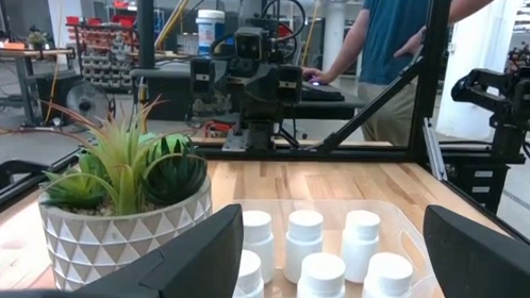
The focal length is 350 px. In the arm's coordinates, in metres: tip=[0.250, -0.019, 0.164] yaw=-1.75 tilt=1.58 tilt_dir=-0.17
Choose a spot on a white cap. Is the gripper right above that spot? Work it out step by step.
White cap: pixel (324, 267)
Where the gripper would land: below the image
Offset right in the image ≈ 0.015 m
Offset up in the image ≈ 0.151 m
Image right, in the arm's axes = (cos(yaw), sin(yaw)) = (cos(-1.75), sin(-1.75)) = (-0.178, -0.984)
Image up, in the arm's axes = (-sin(yaw), cos(yaw)) = (0.984, -0.178)
Move = offset right × image right + offset up × image up = 0.015 × (-0.178, -0.984) + 0.151 × (0.984, -0.178) = (0.146, -0.042) m
New position = tip + move = (0.250, -0.019) + (0.146, -0.042) = (0.396, -0.061) m
Length of the move = √(0.146² + (-0.042)²) = 0.152 m
Lined up (within 0.02 m)? 0.152 ≥ 0.02, so no
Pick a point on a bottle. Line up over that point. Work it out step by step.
Bottle: pixel (361, 230)
Where the gripper would land: below the image
Offset right in the image ≈ 0.060 m
Offset up in the image ≈ 0.229 m
Image right, in the arm's axes = (cos(yaw), sin(yaw)) = (cos(-1.75), sin(-1.75)) = (-0.178, -0.984)
Image up, in the arm's axes = (-sin(yaw), cos(yaw)) = (0.984, -0.178)
Move = offset right × image right + offset up × image up = 0.060 × (-0.178, -0.984) + 0.229 × (0.984, -0.178) = (0.215, -0.100) m
New position = tip + move = (0.250, -0.019) + (0.215, -0.100) = (0.465, -0.119) m
Length of the move = √(0.215² + (-0.100)²) = 0.237 m
Lined up already (within 0.02 m)? 0.237 ≥ 0.02, so no
